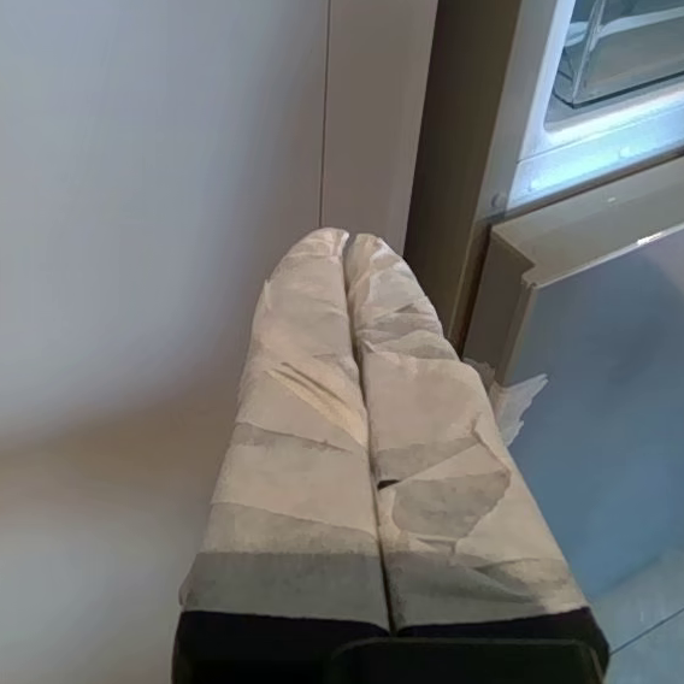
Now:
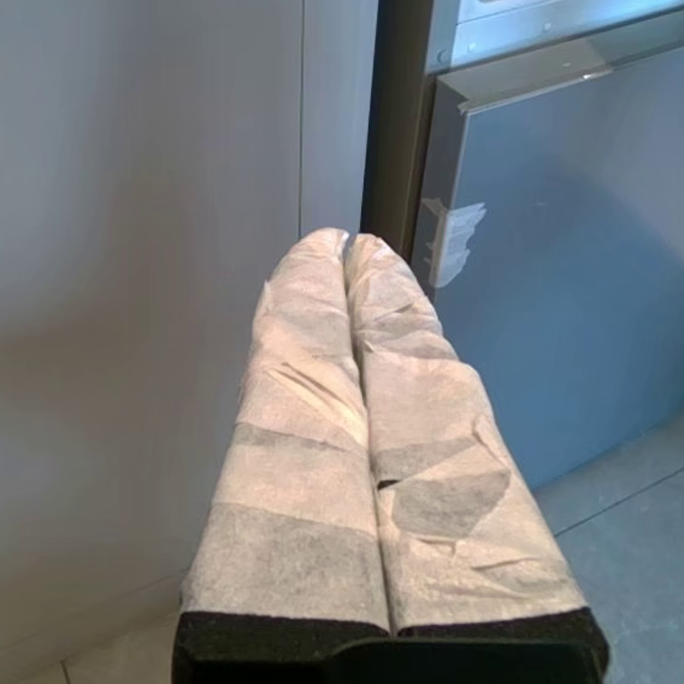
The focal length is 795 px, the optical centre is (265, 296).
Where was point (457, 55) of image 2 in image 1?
[515, 196]
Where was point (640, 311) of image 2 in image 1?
out of view
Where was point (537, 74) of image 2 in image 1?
[619, 219]
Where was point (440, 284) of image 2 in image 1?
hidden
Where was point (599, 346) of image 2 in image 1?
[654, 475]
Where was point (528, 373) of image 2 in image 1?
[575, 516]
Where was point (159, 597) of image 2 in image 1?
out of view
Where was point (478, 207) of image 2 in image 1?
[539, 375]
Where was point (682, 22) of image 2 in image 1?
out of view
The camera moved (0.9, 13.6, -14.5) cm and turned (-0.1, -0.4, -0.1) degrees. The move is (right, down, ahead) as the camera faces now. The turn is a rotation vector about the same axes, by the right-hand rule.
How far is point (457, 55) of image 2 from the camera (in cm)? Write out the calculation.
Match in image 1: (515, 196)
Lens distortion: small
With the camera's turn undone = (515, 196) rotated by (0.1, 0.4, 0.1) degrees = (521, 195)
Parallax in y = 195 − 55 = 140 px
Pixels from centre = 195 − 296 = -101 px
Depth = (focal length × move down − pixels from centre × move ahead) / parallax = (795 × 13.6 − (-101) × (-14.5)) / 140 = (10812 − 1464.5) / 140 = 9347.5 / 140 = 66.8 cm
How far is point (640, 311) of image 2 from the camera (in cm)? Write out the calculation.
Match in image 1: out of view, so can't triangulate
Depth by eye ≈ 100.7 cm
